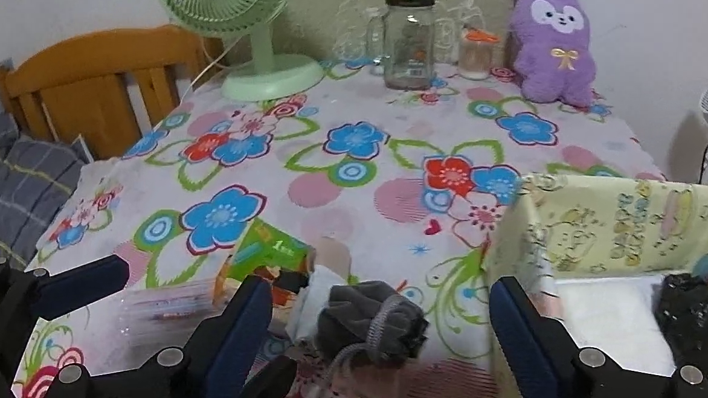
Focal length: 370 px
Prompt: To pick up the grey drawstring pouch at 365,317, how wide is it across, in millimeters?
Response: 60 millimetres

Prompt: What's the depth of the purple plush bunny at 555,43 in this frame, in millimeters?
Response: 478 millimetres

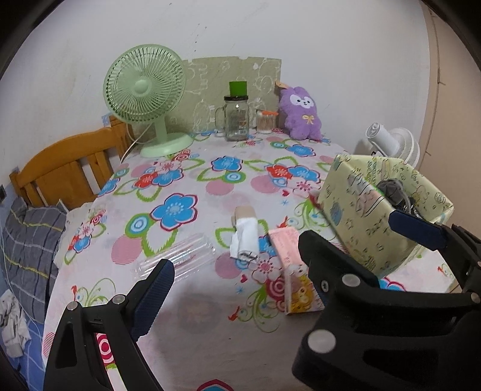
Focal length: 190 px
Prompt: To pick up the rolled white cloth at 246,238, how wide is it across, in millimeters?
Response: 33 millimetres

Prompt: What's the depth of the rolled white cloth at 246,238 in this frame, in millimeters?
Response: 221 millimetres

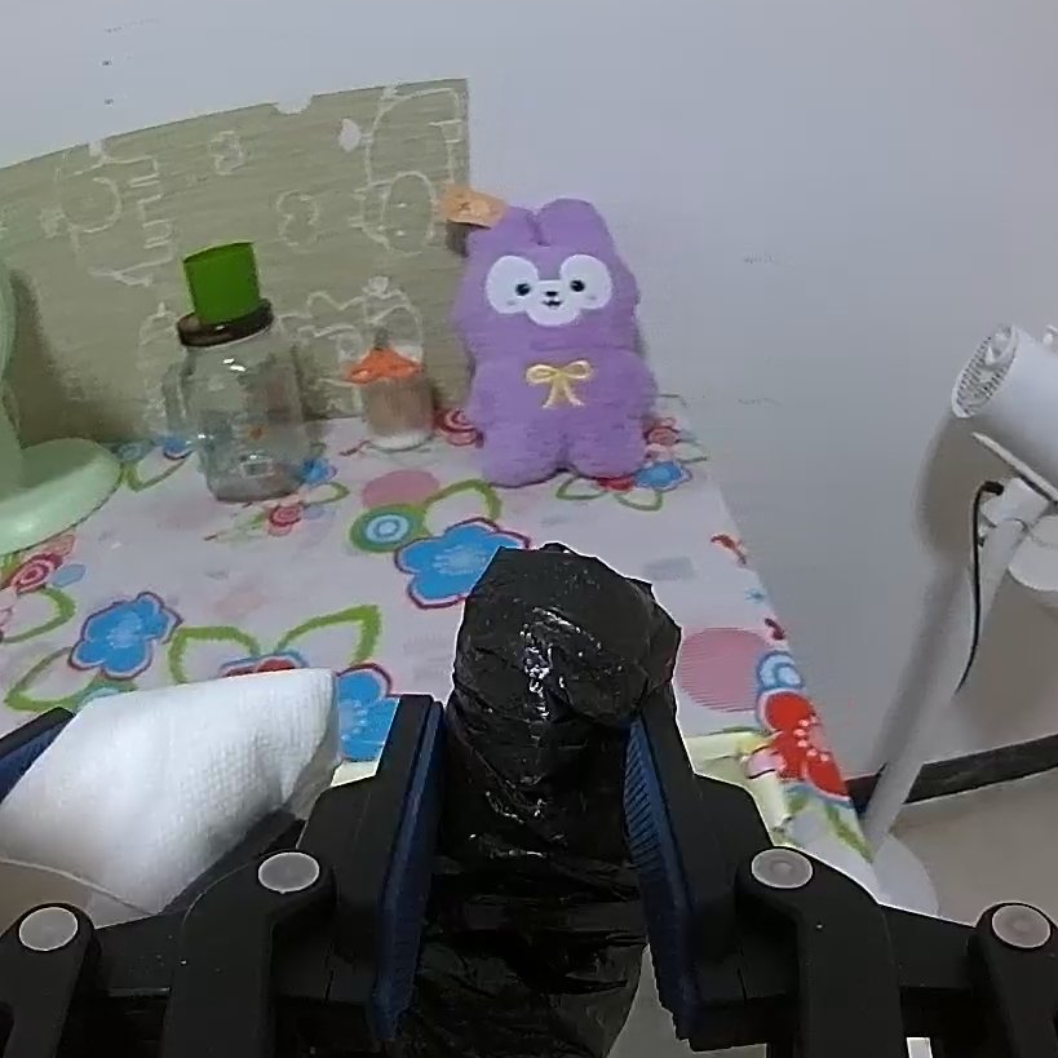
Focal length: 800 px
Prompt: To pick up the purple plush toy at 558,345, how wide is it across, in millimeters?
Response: 128 millimetres

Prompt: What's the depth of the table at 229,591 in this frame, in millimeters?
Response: 479 millimetres

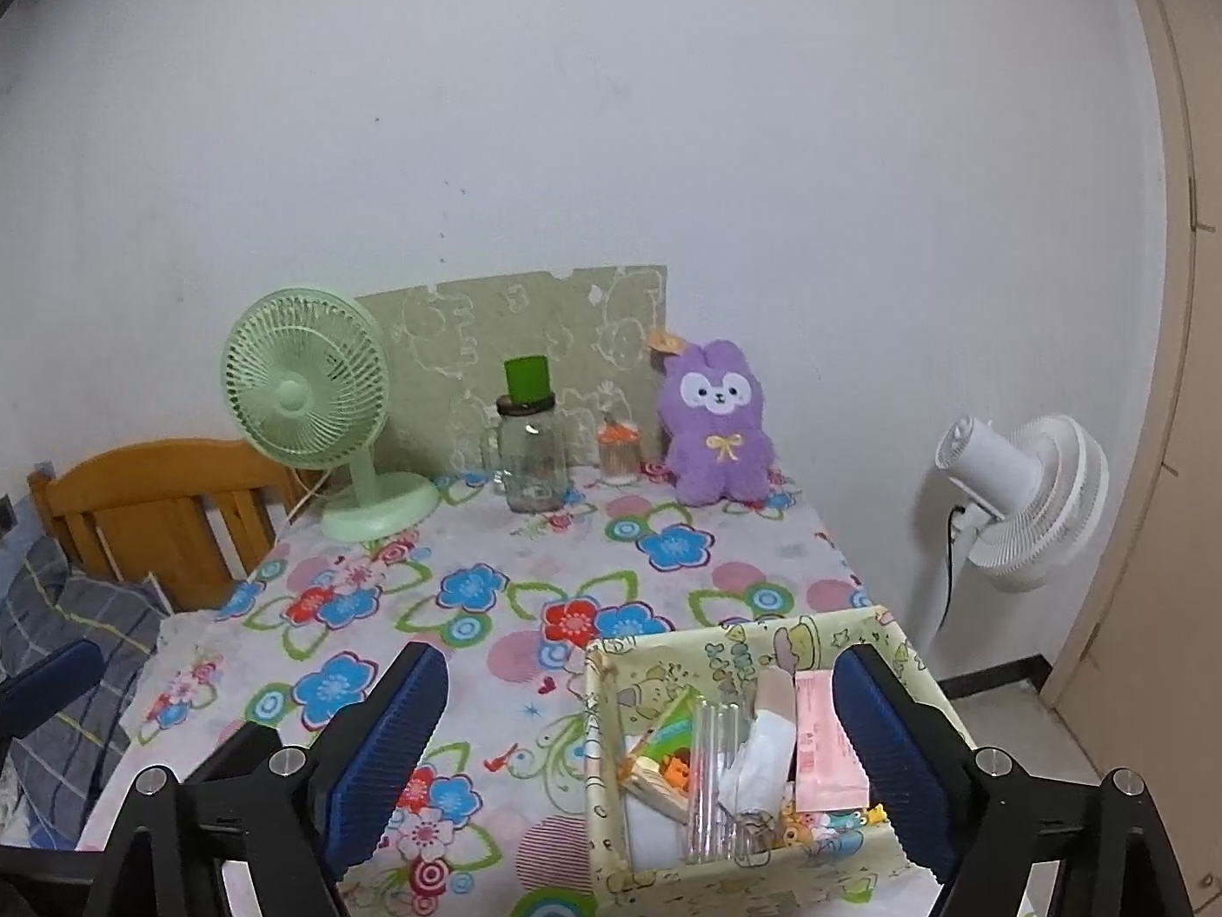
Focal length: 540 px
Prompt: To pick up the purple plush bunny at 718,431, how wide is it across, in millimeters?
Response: 129 millimetres

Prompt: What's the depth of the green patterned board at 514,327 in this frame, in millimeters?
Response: 683 millimetres

